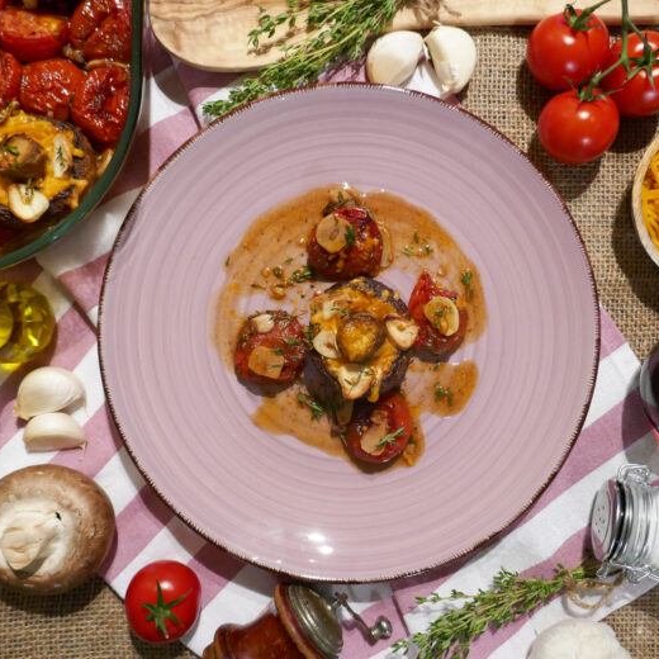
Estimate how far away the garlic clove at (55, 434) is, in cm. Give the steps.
Edges: (22, 438), (85, 432)
Actual size ~ 3.5 cm
Size in pixels = sqrt((85 - 22)**2 + (438 - 432)**2) = 63 px
Focal length ~ 690 px
Depth = focal length * actual size / size in pixels = 690 * 3.5 / 63 = 38.3 cm
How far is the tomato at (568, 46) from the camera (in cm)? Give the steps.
Edges: (568, 4), (568, 89)
Actual size ~ 4.6 cm
Size in pixels = 89 - 4 = 85 px
Depth = focal length * actual size / size in pixels = 690 * 4.6 / 85 = 37.3 cm
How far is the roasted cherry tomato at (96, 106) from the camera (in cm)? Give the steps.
Edges: (104, 65), (104, 148)
Actual size ~ 4.5 cm
Size in pixels = 148 - 65 = 83 px
Depth = focal length * actual size / size in pixels = 690 * 4.5 / 83 = 37.4 cm
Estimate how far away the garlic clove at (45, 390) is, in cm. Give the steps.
Edges: (14, 407), (84, 389)
Actual size ~ 4.0 cm
Size in pixels = sqrt((84 - 14)**2 + (407 - 389)**2) = 72 px
Depth = focal length * actual size / size in pixels = 690 * 4.0 / 72 = 38.3 cm
